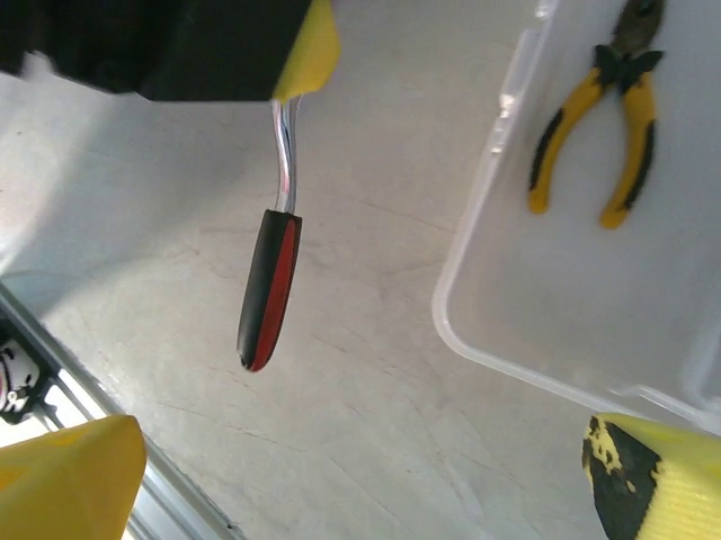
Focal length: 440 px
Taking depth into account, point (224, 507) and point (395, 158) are 283 millimetres apart.
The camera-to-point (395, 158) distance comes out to 293 millimetres.
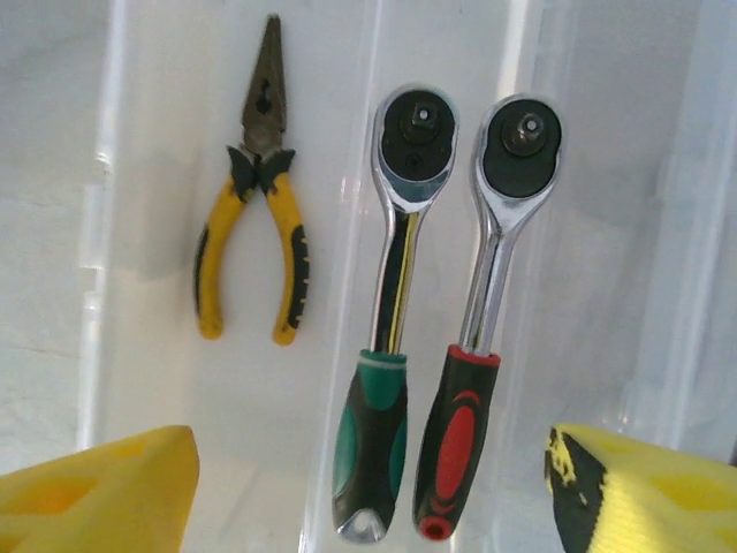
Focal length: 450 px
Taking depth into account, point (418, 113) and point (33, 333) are 242 millimetres apart.
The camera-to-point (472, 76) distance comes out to 221 millimetres.
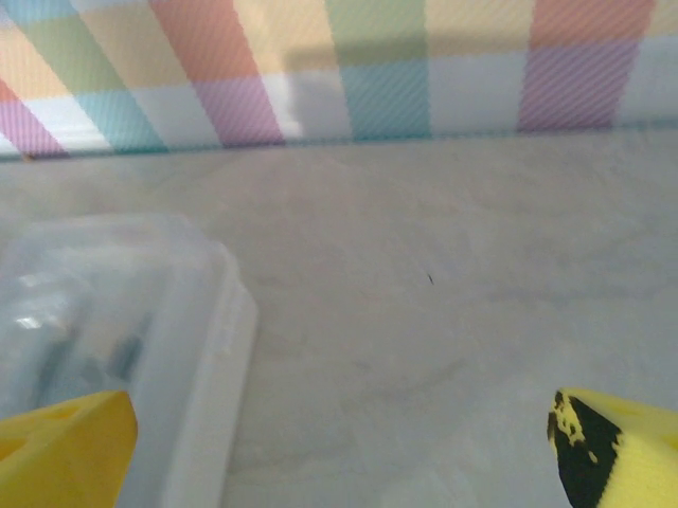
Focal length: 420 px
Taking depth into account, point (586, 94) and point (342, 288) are 294 millimetres apart.
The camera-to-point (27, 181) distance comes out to 573 millimetres.
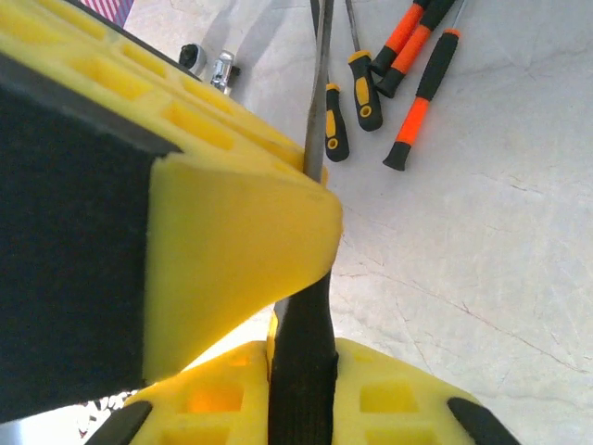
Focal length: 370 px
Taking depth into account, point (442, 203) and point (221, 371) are 202 millimetres apart.
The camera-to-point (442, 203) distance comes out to 236 millimetres.
